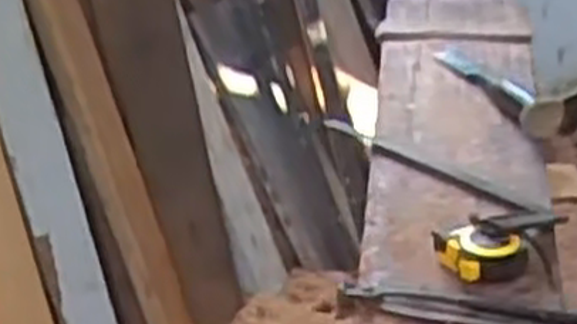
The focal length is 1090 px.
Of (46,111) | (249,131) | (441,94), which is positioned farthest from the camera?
(249,131)

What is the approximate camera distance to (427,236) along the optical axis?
104.4 centimetres

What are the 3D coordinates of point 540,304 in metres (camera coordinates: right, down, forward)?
(0.221, 0.126, 0.980)

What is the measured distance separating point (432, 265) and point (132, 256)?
0.467 meters

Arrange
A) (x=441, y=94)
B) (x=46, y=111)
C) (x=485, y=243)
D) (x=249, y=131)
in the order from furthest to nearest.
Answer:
(x=249, y=131)
(x=441, y=94)
(x=46, y=111)
(x=485, y=243)

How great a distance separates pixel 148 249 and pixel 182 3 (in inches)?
13.87

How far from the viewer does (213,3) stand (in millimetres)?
1587

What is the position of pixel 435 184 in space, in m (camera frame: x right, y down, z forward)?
(0.151, 0.023, 1.146)

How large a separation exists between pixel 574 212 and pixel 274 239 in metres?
0.635

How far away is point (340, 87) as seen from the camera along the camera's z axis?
1.721 m

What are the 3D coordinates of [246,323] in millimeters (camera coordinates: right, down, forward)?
(-61, 234, 1585)

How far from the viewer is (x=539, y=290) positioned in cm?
99.5

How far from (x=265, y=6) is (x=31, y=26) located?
0.546 metres

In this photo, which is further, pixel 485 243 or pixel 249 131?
pixel 249 131

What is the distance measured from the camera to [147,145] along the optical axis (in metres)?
1.363

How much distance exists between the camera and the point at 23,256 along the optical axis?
1.214 meters

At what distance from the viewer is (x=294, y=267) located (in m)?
1.697

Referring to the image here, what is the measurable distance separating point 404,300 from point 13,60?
485mm

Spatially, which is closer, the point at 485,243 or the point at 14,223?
the point at 485,243

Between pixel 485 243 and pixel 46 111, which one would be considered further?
pixel 46 111

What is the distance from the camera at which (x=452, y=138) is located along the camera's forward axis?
4.001 ft

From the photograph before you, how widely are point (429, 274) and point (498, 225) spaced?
0.258 ft

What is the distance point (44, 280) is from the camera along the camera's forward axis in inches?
48.89
